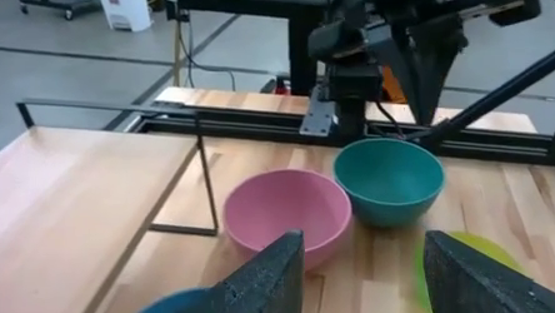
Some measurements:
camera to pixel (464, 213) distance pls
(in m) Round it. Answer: roughly 0.55 m
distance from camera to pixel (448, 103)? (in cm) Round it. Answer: roughly 262 cm
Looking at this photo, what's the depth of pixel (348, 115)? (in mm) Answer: roughly 683 mm
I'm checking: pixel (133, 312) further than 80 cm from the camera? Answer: no
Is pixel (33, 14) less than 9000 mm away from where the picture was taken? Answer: yes
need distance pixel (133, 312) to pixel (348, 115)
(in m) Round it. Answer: roughly 0.43 m
